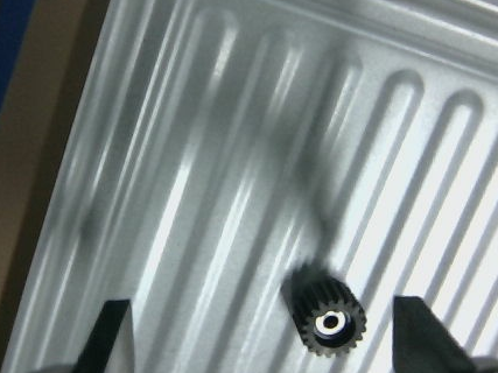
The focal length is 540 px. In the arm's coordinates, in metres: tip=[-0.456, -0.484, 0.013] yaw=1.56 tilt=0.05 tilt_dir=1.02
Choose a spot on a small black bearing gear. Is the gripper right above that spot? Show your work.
Small black bearing gear: pixel (328, 314)
Going straight down, the gripper lands at: (254, 294)
Gap right in the image ≈ 0.022 m
Gap up in the image ≈ -0.004 m
Image right, in the arm's axes = (cos(yaw), sin(yaw)) = (cos(1.56), sin(1.56)) = (0.011, 1.000)
Image up, in the arm's axes = (-sin(yaw), cos(yaw)) = (-1.000, 0.011)
Move = gap right × image right + gap up × image up = 0.022 × (0.011, 1.000) + (-0.004) × (-1.000, 0.011) = (0.004, 0.022) m
Goal = tip + move = (-0.456, -0.484) + (0.004, 0.022) = (-0.452, -0.462) m
Length of the move = √(0.004² + 0.022²) = 0.022 m
Lined up (within 0.02 m)? 0.022 ≥ 0.02, so no
